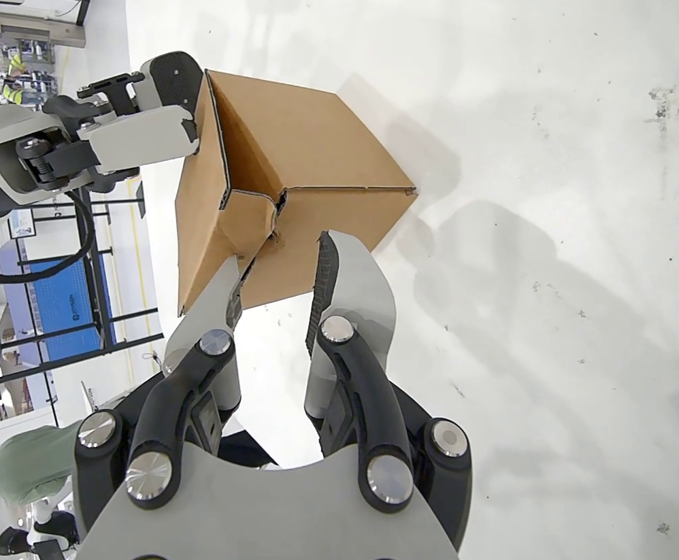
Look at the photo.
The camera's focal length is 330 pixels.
the spot at <54, 36> vs the spot at <298, 408>, which is further away The spot at <54, 36>.
From where this photo was taken, how far away is the spot at <73, 3>? Roughly 2.79 m.
Give me the range from the camera to the spot at <416, 262>. Roughly 0.17 m.
I'm checking: the spot at <33, 398> further than 6 m from the camera? Yes or no? No.
Give the depth of the spot at <552, 287> relative to the camera. Roughly 0.13 m.
The spot at <113, 371> — depth? Roughly 3.55 m.
